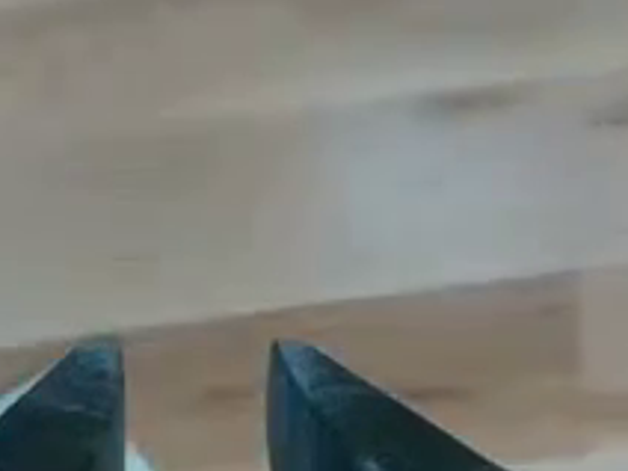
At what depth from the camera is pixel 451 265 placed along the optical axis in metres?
0.225

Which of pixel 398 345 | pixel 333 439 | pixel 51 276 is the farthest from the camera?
pixel 398 345

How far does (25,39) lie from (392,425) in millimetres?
140

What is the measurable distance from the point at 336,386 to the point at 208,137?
0.389 feet

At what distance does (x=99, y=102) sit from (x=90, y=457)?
137mm

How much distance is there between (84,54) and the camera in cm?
19.9

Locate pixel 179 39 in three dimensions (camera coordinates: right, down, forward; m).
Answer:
(-0.029, -0.042, 0.203)

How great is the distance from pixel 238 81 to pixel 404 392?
0.262 feet

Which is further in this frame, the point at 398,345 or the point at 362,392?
the point at 398,345

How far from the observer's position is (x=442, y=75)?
0.219 metres

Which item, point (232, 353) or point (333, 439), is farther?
point (232, 353)

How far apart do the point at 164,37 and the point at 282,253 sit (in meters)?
0.054

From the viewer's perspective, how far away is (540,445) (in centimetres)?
23.6

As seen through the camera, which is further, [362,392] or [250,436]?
[250,436]

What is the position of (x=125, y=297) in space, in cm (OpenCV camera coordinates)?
(-4.1, 1.4, 20.7)

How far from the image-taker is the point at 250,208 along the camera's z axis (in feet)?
0.695

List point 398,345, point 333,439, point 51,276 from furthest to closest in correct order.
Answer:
point 398,345
point 51,276
point 333,439

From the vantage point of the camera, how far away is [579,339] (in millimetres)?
235

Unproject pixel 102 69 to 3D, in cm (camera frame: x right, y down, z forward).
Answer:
(-4.5, -3.5, 20.0)

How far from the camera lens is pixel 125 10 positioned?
20.0 centimetres

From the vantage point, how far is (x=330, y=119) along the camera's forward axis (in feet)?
0.701

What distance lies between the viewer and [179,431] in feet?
0.703
